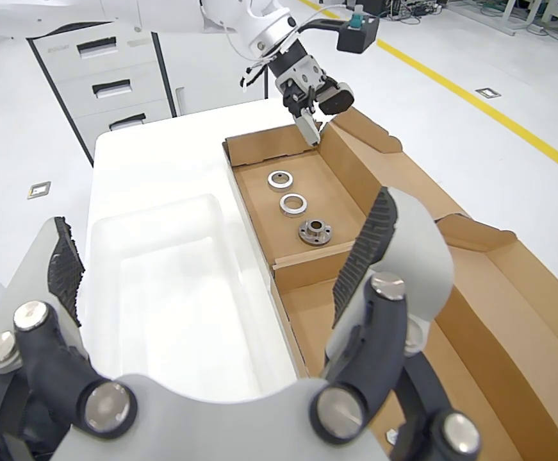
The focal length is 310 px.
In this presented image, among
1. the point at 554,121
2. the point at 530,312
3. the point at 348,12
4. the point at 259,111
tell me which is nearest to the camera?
the point at 530,312

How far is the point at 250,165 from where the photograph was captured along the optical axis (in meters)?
0.666

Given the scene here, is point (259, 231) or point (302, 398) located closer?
point (302, 398)

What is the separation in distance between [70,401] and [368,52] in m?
3.061

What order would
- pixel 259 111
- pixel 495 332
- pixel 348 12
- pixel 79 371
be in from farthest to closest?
pixel 348 12 > pixel 259 111 > pixel 495 332 > pixel 79 371

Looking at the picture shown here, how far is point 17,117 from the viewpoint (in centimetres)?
203.6

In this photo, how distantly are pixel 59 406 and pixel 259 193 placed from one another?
1.858ft

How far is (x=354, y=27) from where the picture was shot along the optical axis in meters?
0.375

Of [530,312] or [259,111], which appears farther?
[259,111]

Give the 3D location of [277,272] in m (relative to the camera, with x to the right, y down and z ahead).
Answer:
(-0.006, 0.056, 0.439)

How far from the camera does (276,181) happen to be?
64.1cm

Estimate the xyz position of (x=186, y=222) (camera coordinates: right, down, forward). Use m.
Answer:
(-0.177, -0.016, 0.563)

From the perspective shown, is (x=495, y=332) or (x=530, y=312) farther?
(x=530, y=312)

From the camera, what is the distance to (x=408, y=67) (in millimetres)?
2407

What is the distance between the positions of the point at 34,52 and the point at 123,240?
2.490ft

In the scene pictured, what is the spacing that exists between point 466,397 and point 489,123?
6.704ft

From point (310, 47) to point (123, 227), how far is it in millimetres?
2720

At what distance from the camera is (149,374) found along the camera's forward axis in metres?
0.404

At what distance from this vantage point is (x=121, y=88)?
0.945 meters

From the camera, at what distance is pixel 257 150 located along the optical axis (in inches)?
25.76

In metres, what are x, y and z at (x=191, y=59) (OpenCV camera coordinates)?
(-0.293, -0.572, 0.948)

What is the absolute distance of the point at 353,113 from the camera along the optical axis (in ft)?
2.269

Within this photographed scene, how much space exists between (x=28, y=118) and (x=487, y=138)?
313.0 centimetres
